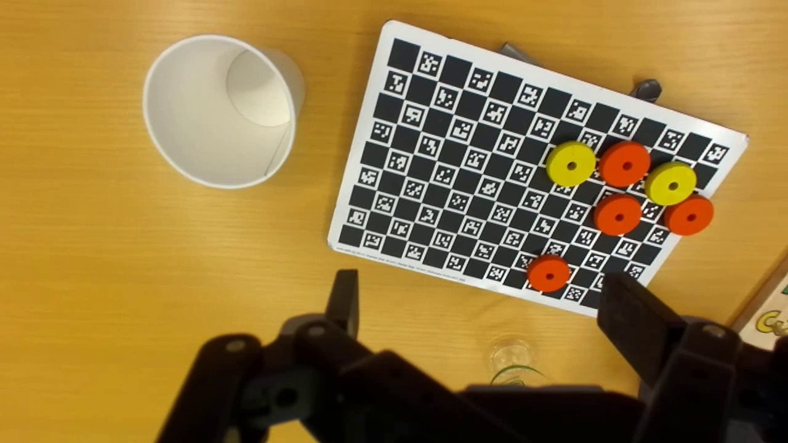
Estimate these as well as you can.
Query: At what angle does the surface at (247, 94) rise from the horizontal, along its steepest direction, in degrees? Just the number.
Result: 2
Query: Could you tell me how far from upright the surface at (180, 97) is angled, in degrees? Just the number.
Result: 5
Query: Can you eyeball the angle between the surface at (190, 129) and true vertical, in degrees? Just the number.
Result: 4
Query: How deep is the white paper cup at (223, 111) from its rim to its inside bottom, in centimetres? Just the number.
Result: 10
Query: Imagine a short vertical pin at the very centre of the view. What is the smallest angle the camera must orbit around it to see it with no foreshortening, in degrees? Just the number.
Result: 64
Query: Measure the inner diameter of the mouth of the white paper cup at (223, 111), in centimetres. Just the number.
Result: 8
